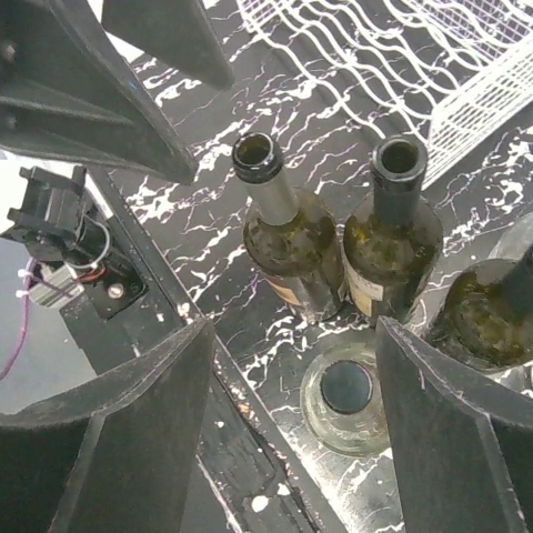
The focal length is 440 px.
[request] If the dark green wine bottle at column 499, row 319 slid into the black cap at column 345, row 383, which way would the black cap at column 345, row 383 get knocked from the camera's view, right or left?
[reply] left
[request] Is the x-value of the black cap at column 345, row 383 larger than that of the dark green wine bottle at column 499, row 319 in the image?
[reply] no
